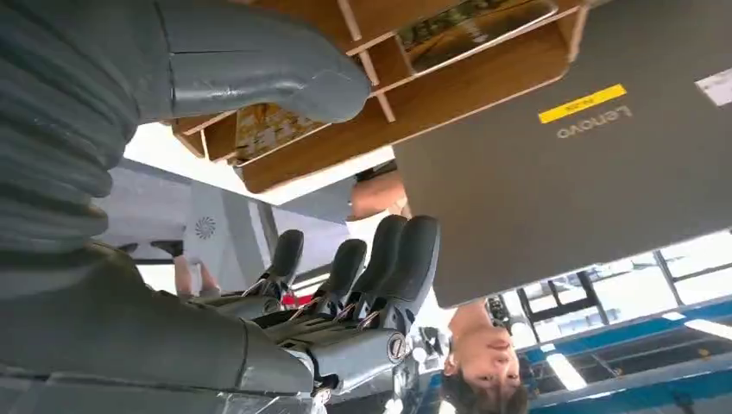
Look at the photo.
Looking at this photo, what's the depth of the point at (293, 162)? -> 24 centimeters
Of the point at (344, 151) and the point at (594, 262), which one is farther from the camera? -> The point at (594, 262)
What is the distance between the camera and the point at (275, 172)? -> 24 centimeters
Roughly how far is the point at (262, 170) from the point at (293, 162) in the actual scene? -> 2 centimeters
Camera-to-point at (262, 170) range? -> 24 centimeters
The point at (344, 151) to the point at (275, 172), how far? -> 5 centimeters
